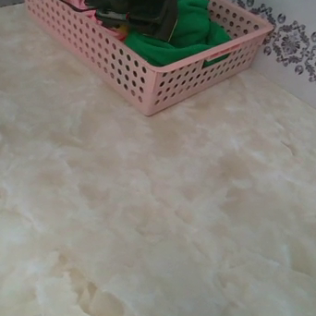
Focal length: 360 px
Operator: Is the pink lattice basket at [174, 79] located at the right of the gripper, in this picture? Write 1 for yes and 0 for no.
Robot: 1
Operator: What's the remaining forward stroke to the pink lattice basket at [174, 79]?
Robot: Estimated 359 mm.
